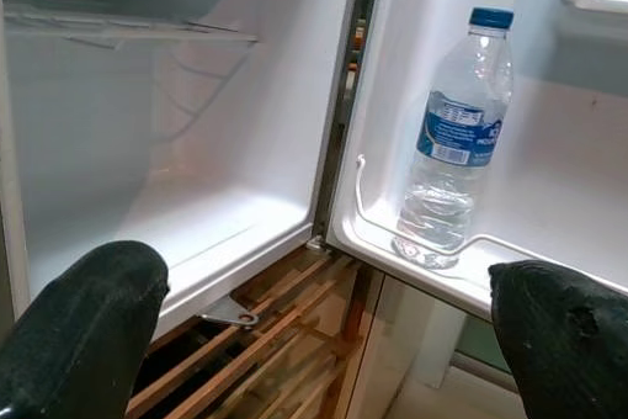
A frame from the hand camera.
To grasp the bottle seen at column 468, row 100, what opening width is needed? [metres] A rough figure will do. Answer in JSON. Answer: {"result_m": 0.06}
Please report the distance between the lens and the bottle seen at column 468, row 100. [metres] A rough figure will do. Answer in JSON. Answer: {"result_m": 0.38}
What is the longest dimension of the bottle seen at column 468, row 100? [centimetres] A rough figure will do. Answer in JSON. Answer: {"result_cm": 19}
